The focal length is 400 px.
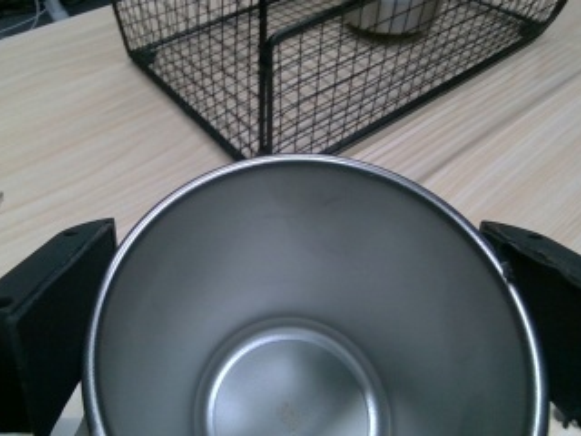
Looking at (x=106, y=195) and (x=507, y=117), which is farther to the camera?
(x=507, y=117)

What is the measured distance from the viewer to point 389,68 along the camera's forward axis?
33.5 centimetres

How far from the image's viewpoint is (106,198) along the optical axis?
0.24 m

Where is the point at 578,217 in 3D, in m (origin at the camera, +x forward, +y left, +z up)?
(0.245, -0.170, 0.001)

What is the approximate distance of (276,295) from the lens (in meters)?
0.11

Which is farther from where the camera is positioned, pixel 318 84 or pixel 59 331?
pixel 318 84

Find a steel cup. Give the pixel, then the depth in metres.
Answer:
(313, 300), 0.112 metres

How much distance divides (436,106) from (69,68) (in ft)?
1.01

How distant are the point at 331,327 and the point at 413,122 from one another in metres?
0.22

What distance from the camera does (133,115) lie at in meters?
0.29

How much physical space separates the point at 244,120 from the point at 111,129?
9.8cm

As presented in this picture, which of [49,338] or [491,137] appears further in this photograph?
[491,137]

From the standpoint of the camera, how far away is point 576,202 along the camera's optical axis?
25.1 cm

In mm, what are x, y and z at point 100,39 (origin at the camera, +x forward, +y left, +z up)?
(361, 181, 170)

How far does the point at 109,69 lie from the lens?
33.0 cm

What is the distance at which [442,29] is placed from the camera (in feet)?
1.23

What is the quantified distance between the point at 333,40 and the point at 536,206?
222 mm

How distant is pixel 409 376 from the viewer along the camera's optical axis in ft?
0.33
